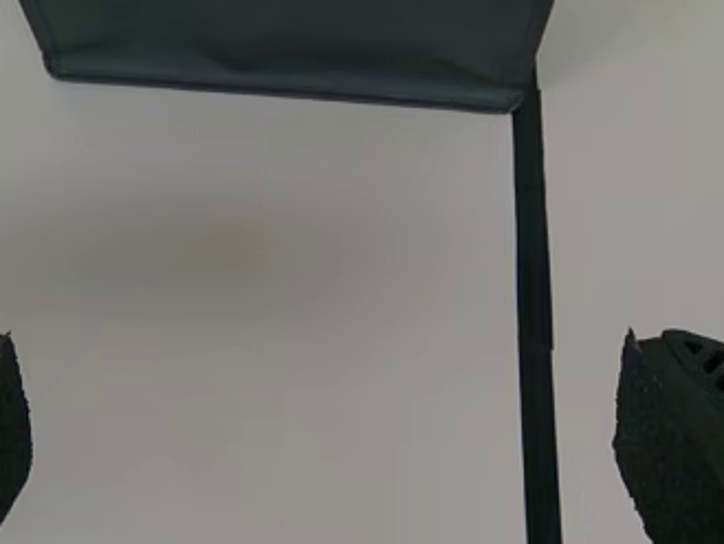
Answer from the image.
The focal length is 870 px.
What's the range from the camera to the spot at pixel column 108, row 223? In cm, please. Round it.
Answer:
49 cm
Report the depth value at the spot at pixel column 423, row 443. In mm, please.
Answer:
442 mm
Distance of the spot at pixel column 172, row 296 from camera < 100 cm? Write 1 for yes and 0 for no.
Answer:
1
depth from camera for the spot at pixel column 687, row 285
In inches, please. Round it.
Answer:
19 in
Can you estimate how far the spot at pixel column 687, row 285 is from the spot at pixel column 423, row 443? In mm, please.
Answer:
182 mm
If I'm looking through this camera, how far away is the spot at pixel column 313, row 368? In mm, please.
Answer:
458 mm
